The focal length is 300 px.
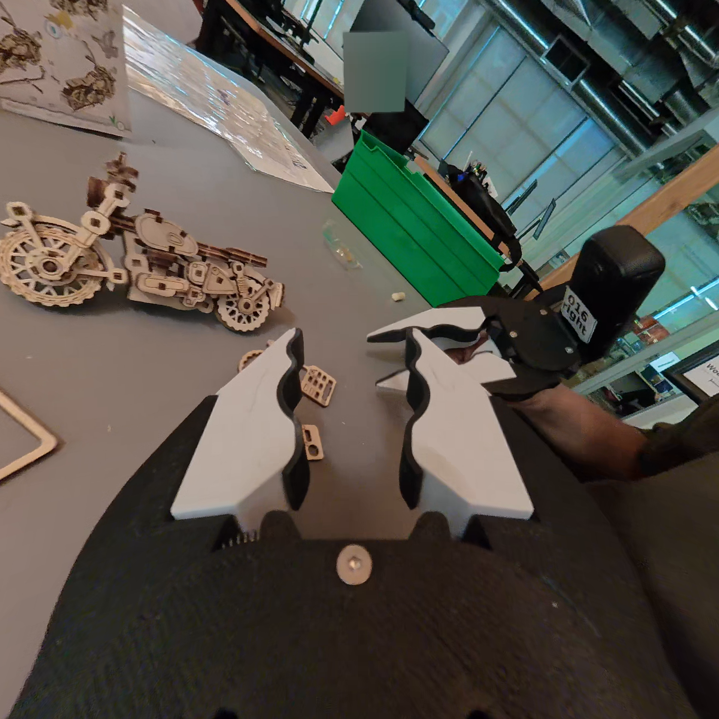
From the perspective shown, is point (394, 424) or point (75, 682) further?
point (394, 424)

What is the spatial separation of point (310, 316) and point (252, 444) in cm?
19.3

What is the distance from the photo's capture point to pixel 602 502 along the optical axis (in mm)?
263

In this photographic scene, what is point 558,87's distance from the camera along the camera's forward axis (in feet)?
16.051

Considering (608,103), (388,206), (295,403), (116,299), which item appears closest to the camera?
(295,403)

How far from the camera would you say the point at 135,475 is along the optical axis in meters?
0.068

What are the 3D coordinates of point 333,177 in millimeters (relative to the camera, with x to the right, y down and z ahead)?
(-49, -344, 571)

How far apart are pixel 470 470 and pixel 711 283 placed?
22.206 ft

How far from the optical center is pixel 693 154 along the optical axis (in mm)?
3286

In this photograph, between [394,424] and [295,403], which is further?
[394,424]

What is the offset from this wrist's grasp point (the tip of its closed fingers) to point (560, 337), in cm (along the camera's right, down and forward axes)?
(16.1, -0.3, 8.8)

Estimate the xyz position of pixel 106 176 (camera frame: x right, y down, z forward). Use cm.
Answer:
(-17.6, -12.7, 20.9)

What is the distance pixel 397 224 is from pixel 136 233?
37.1 cm

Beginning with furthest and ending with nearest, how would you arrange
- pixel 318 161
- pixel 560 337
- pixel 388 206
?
pixel 318 161
pixel 388 206
pixel 560 337

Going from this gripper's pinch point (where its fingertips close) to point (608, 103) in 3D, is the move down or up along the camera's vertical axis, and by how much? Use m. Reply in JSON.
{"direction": "up", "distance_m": 3.544}

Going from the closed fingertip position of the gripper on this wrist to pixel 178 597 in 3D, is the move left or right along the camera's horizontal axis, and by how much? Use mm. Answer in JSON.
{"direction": "left", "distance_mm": 28}

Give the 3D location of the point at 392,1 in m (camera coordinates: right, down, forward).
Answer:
(0.472, -5.162, 4.348)

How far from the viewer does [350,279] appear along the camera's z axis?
1.155 feet

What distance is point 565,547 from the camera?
0.185ft

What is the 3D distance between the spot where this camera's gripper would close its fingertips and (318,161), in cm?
56.1

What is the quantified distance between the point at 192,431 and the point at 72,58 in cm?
29.0

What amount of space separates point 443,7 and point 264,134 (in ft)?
22.864

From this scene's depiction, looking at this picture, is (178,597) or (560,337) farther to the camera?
(560,337)

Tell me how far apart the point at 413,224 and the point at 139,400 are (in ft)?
1.334

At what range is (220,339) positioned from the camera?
0.611 ft

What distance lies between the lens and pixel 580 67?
4.145m

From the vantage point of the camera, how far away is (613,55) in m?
3.502
